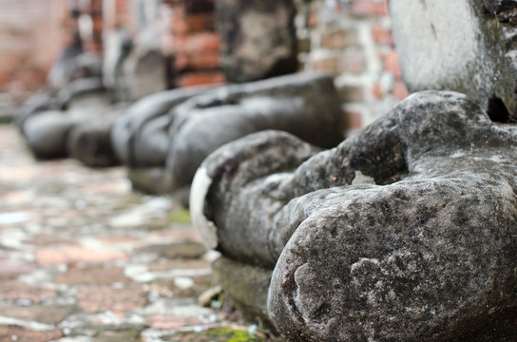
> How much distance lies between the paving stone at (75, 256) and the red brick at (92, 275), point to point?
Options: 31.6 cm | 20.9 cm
20.9 cm
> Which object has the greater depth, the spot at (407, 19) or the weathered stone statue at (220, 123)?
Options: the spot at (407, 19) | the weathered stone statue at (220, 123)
the weathered stone statue at (220, 123)
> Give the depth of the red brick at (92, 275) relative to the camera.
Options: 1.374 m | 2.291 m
2.291 m
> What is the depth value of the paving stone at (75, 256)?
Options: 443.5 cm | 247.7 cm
247.7 cm
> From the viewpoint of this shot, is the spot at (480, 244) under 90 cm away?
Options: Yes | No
No
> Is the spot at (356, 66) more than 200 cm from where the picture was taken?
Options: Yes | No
Yes
